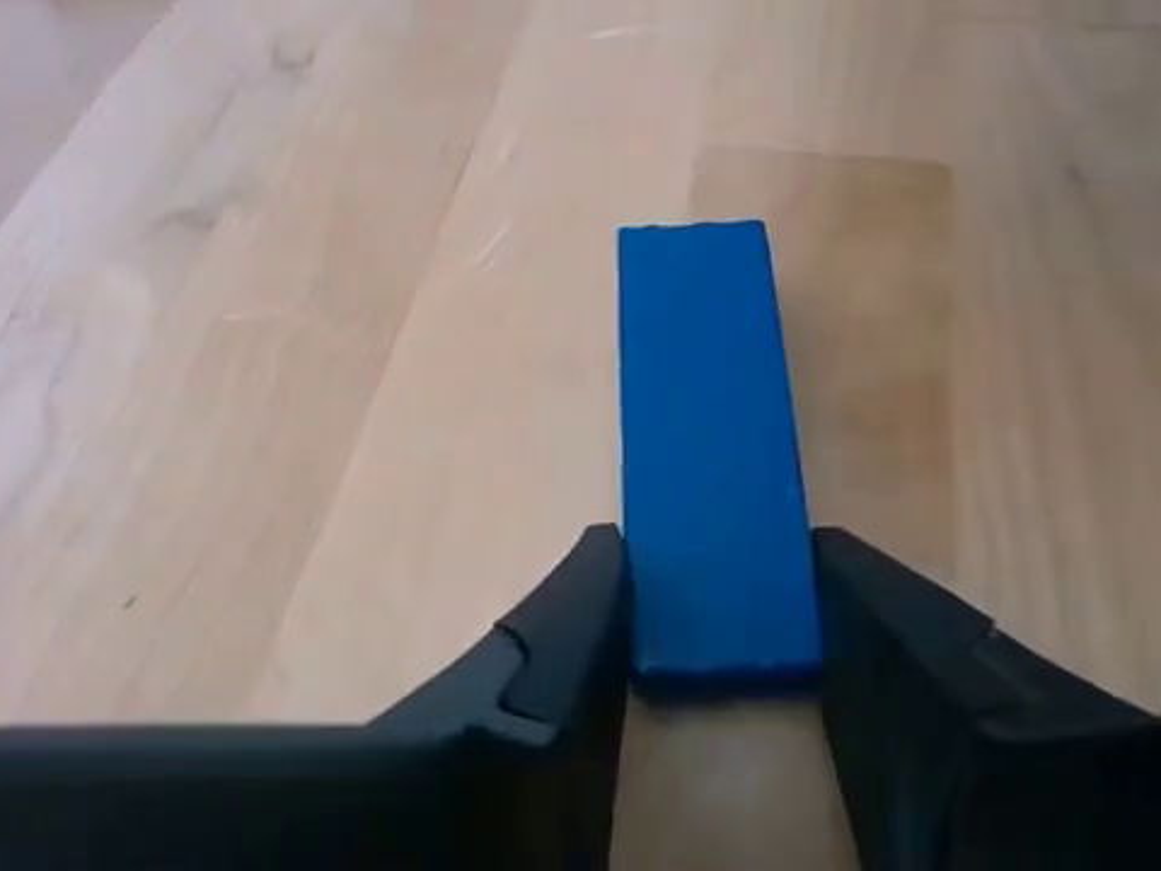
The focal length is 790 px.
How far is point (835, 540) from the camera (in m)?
0.10
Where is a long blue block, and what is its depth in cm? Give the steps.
Pixel: (700, 414)
Opposite edges: (619, 467), (798, 453)
Span in pixels = sqrt((798 - 619)^2 + (467 - 453)^2) = 180 px
Real span ≈ 2.4 cm
Depth = focal length * real span / span in pixels = 790 * 2.4 / 180 = 10.5 cm
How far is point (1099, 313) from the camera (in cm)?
12.9
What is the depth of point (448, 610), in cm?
11.2
